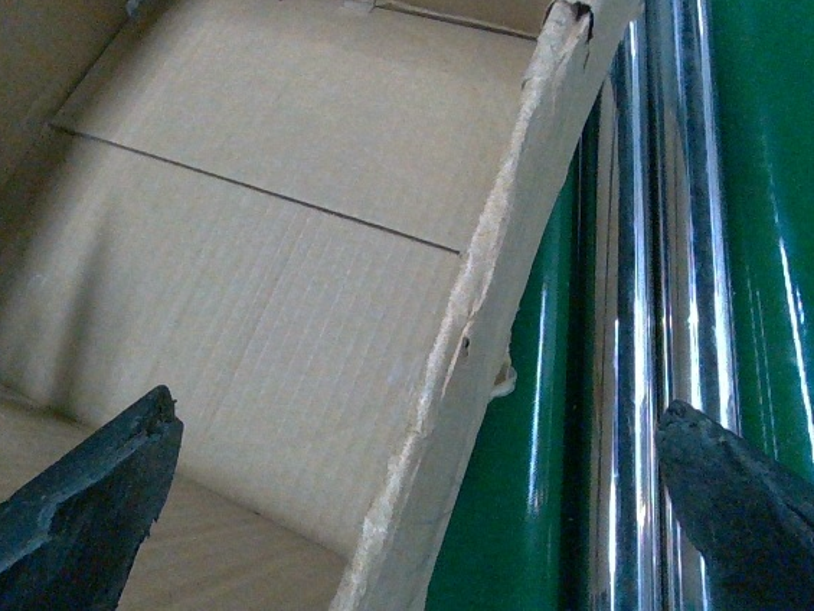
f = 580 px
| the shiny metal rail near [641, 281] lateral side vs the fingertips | right |
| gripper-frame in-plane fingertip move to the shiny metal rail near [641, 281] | right by 133mm, then down by 81mm |
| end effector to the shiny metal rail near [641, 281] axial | 183mm |
